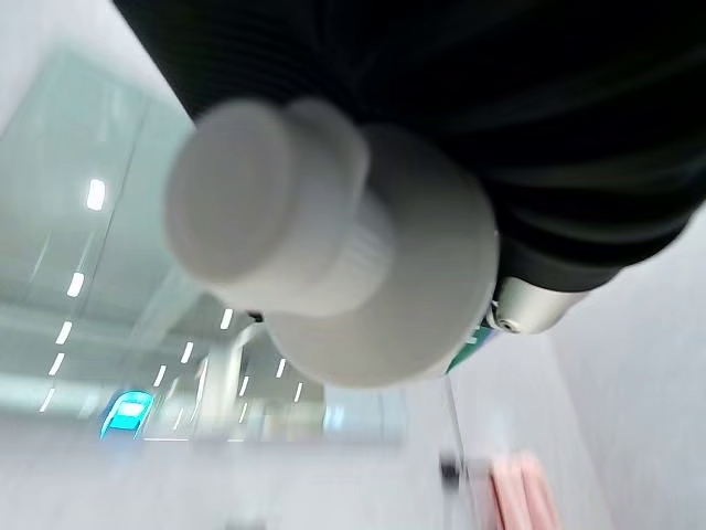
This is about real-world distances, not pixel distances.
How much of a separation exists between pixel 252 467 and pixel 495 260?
58.6 cm

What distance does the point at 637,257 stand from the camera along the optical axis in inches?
3.27

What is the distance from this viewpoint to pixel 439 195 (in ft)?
0.23

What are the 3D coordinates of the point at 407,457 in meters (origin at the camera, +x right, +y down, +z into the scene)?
(0.101, 0.371, 0.740)

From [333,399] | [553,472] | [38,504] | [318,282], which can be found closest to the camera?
[318,282]

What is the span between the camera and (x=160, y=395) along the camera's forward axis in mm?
516

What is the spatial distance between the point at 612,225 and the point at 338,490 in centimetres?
65.9

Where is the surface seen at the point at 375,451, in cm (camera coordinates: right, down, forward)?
(3.0, 33.5, 69.6)

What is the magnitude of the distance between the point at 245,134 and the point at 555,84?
49mm

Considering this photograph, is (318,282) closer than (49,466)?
Yes

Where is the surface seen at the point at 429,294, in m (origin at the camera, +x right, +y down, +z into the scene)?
(0.014, 0.002, 0.072)

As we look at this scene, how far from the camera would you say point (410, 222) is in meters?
0.07

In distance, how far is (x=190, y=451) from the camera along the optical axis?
0.51 metres

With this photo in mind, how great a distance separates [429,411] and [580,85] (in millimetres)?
872

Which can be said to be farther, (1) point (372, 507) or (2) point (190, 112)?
(1) point (372, 507)

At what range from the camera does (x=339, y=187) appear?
0.06 m

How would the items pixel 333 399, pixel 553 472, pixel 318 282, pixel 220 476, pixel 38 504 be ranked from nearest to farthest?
pixel 318 282
pixel 38 504
pixel 220 476
pixel 333 399
pixel 553 472

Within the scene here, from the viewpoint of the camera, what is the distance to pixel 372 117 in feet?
0.22

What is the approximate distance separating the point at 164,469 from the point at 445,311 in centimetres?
55.9

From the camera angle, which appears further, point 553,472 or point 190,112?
point 553,472

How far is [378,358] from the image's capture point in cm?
7.6

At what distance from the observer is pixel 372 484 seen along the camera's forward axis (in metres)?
0.66
